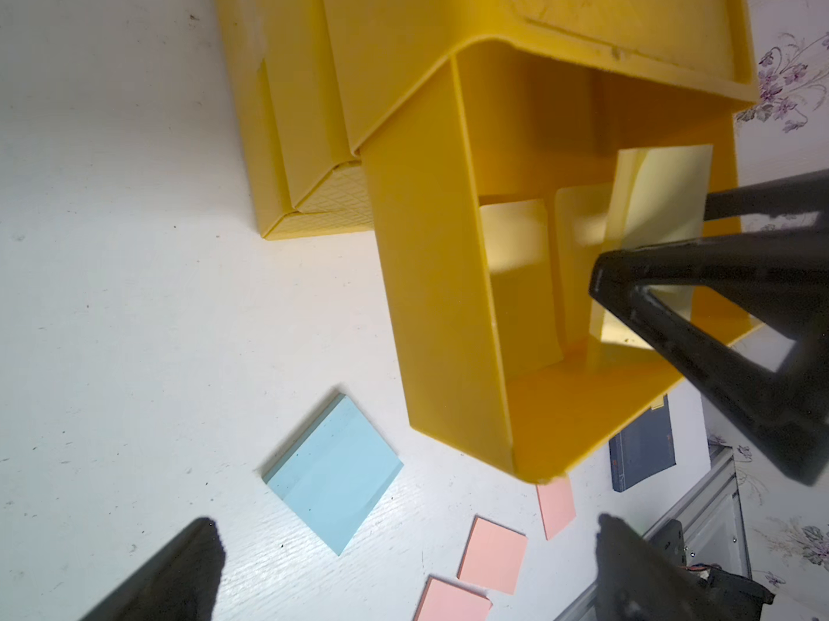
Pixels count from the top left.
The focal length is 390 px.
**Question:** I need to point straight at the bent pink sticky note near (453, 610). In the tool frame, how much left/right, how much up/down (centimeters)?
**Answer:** right: 3.1 cm; down: 29.0 cm

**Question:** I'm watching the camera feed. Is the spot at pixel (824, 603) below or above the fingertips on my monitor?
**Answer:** below

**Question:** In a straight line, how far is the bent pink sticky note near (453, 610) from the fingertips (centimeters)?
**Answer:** 32.3 cm

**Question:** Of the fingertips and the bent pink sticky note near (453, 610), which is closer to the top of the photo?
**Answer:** the fingertips

